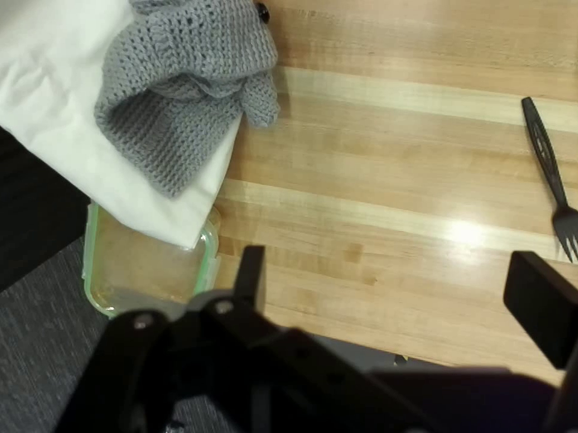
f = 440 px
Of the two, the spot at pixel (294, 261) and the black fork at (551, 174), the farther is the spot at pixel (294, 261).
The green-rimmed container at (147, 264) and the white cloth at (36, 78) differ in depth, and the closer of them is the white cloth.
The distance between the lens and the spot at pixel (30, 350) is 268.3 cm.
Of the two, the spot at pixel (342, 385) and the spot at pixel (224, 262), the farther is the spot at pixel (224, 262).
